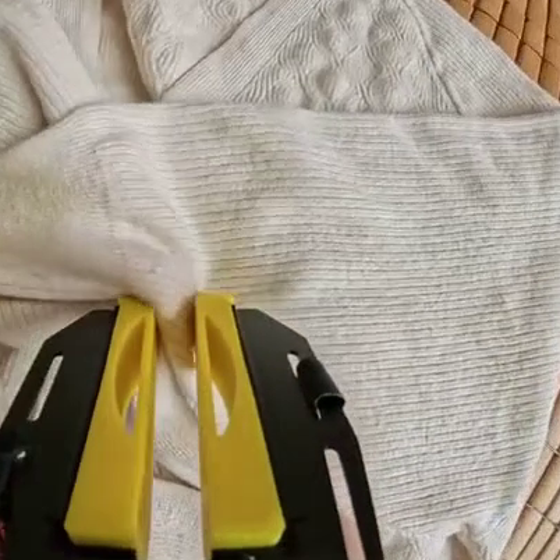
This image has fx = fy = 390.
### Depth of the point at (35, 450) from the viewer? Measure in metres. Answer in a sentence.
Relative to the camera, the point at (35, 450) sits at a depth of 0.061 m.

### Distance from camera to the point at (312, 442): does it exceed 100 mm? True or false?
False

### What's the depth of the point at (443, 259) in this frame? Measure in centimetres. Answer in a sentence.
From the viewpoint of this photo, the point at (443, 259) is 22.4 cm away.

